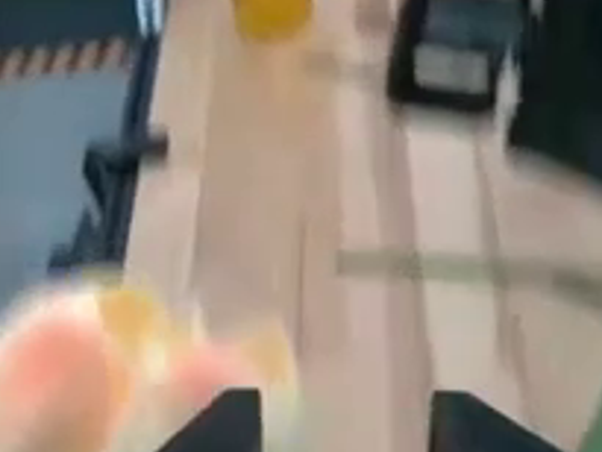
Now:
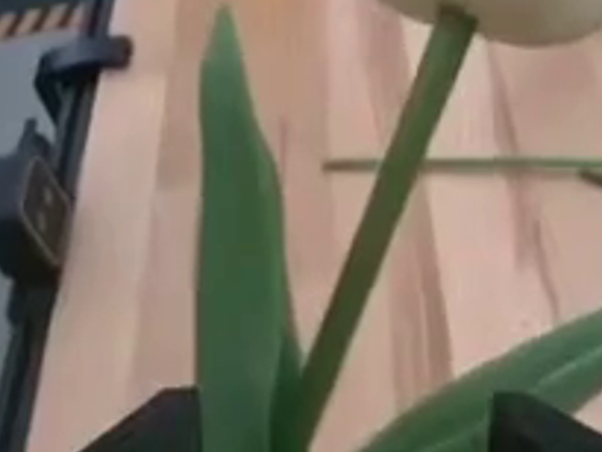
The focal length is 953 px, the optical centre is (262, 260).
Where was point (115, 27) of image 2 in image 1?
[153, 125]
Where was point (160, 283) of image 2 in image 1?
hidden
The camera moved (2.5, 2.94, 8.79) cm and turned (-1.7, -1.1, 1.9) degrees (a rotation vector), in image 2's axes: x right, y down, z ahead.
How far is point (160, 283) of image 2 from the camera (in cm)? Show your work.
Same point in image 1: hidden, so can't triangulate
Estimated depth: about 46.4 cm
